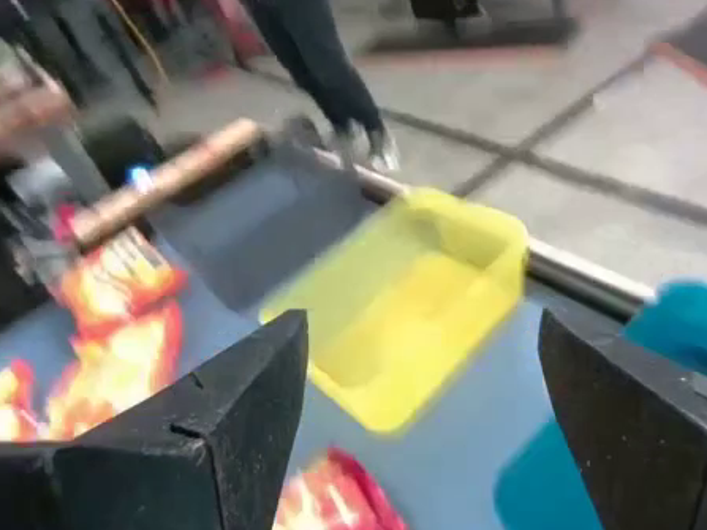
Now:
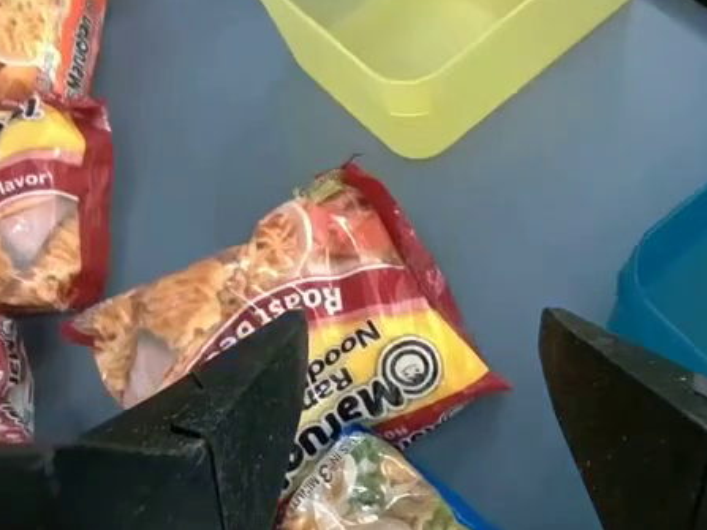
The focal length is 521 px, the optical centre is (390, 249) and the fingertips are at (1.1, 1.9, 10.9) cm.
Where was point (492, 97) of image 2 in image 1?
[431, 381]
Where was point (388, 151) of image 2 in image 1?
[362, 428]
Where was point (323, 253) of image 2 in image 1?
[316, 510]
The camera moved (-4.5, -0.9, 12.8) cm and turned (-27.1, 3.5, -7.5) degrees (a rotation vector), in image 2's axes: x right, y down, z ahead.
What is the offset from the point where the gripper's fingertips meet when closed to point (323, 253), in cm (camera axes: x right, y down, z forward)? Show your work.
In image 1: (316, 510)
Lens distortion: small
Without the rotation = (316, 510) rotated by (27.1, -3.5, 7.5) degrees = (277, 234)
Disparity in x = 277 − 323 = -46 px
Pixels from centre = 277 − 390 = -113 px
Depth = (focal length × move right − pixels from centre × move ahead) ÷ disparity = (521 × (-4.5) − (-113) × 12.8) ÷ (-46) = (-2344.5 − (-1446.4)) ÷ (-46) = -898.1 ÷ (-46) = 19.5 cm
Right of the camera = (x − centre x) × depth ÷ focal length = (323 − 390) × 19.5 ÷ 521 = -2.5 cm
Down from the camera = (y − centre y) × depth ÷ focal length = (253 − 249) × 19.5 ÷ 521 = 0.1 cm
Offset = (right, down, depth) − fingertips = (-2.5, 0.1, 19.5) − (1.1, 1.9, 10.9) = (-3.6, -1.8, 8.6) cm
Is that point where the fingertips would close? no
